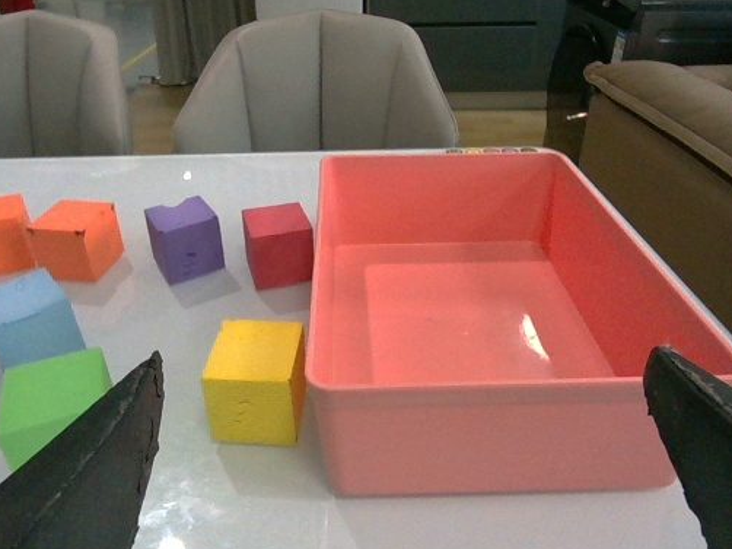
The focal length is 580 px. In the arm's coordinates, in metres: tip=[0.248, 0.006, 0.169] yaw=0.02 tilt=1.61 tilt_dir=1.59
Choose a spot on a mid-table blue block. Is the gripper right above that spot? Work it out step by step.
Mid-table blue block: at (26, 313)
Going straight down, the gripper lands: below the image
Offset right in the image: about -0.246 m
Offset up in the image: about 0.281 m
Image right, in the arm's axes = (cos(yaw), sin(yaw)) = (cos(0.02), sin(0.02)) = (1.000, 0.020)
Image up, in the arm's axes = (-sin(yaw), cos(yaw)) = (-0.020, 1.000)
Move = offset right * image right + offset up * image up = -0.246 * (1.000, 0.020) + 0.281 * (-0.020, 1.000) = (-0.252, 0.276) m
Goal = tip + move = (0.248, 0.006) + (-0.252, 0.276) = (-0.004, 0.282) m
Length of the move = sqrt((-0.252)^2 + 0.276^2) = 0.374 m
Lined up (within 0.02 m)? 0.374 >= 0.02, so no
